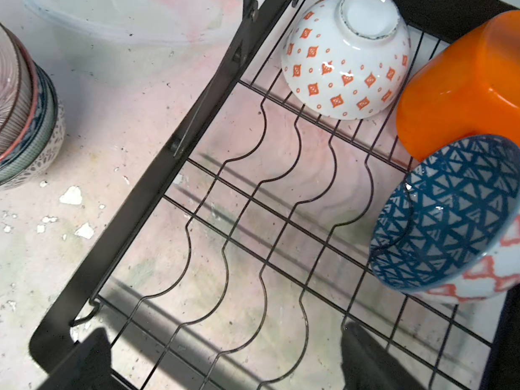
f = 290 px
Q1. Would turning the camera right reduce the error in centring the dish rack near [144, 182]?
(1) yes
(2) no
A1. (2) no

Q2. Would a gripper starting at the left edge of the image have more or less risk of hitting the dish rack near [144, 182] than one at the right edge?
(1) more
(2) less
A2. (1) more

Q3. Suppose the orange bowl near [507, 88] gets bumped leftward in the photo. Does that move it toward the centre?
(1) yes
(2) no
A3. (1) yes

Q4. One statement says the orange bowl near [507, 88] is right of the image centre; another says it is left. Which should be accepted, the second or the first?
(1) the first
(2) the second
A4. (1) the first

